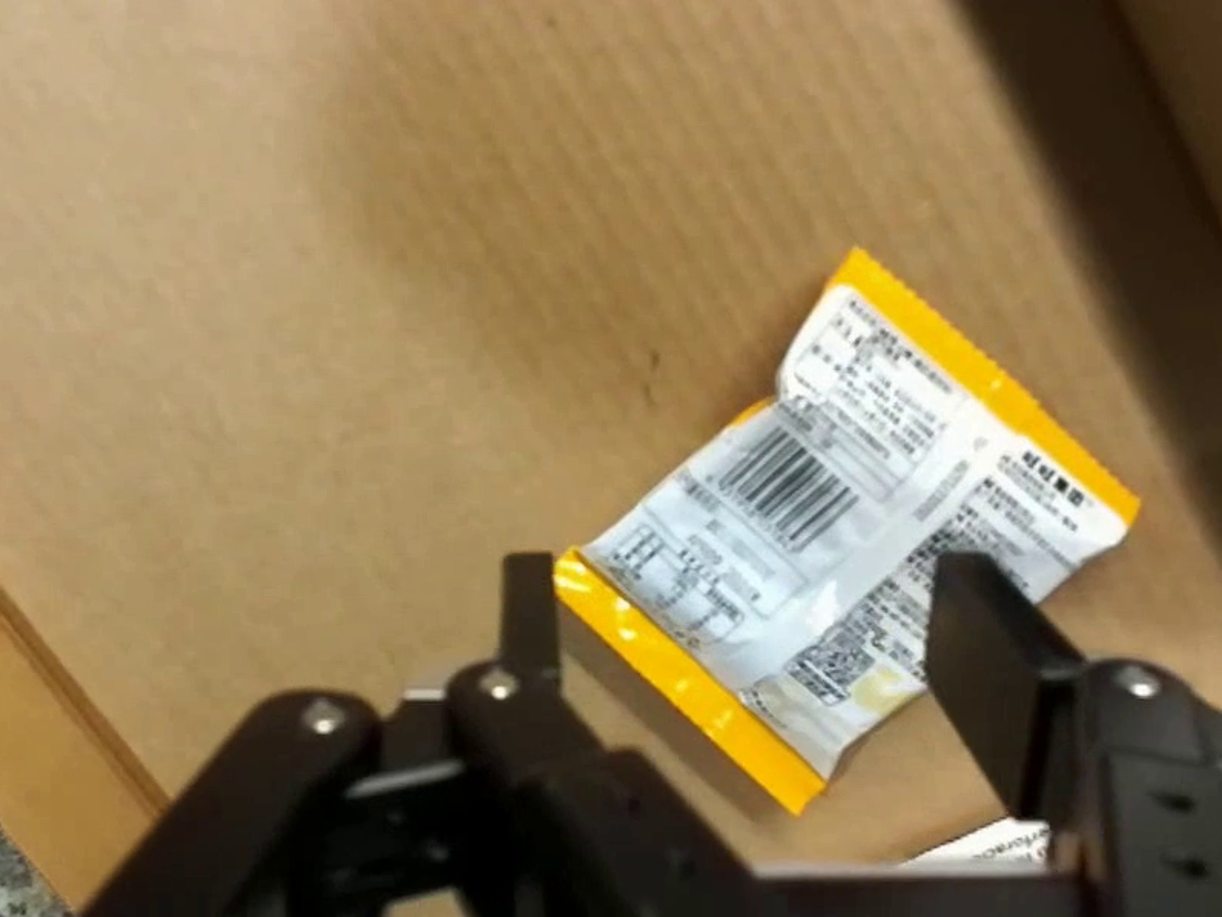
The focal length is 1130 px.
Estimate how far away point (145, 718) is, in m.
0.32
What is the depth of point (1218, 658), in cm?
27.5
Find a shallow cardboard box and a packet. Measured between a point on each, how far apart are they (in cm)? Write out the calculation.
Shallow cardboard box: pixel (177, 295), depth ~ 27.9 cm
Packet: pixel (749, 587), depth ~ 26.3 cm
Gap across the image ~ 15.6 cm
Depth gap = 27.9 - 26.3 = 1.6 cm
Straight-line distance = sqrt(gap across the image**2 + depth gap**2) = sqrt(15.6**2 + 1.6**2) = 15.7 cm
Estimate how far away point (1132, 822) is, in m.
0.09
